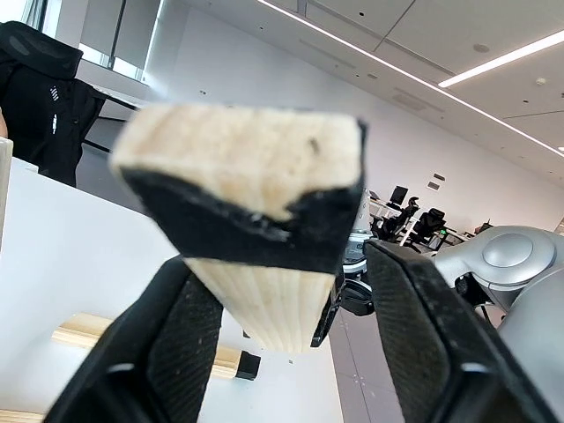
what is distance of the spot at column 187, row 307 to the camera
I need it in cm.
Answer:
6.4 cm
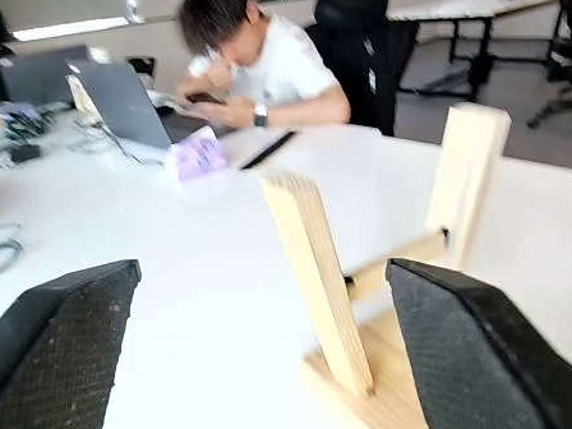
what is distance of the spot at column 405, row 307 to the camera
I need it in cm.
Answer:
9.2 cm
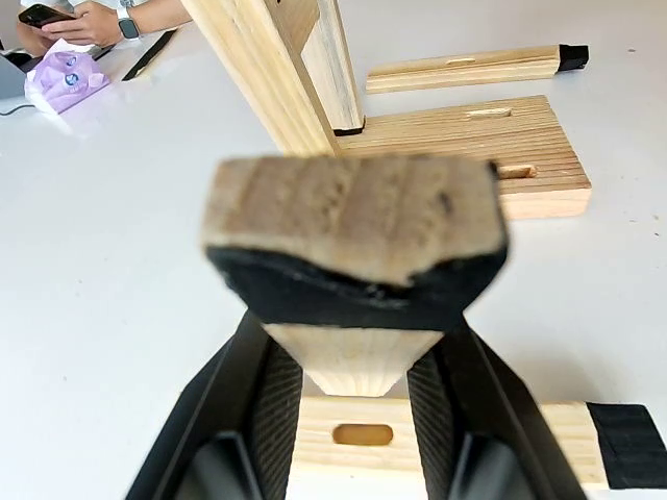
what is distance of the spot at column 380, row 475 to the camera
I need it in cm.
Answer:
15.3 cm
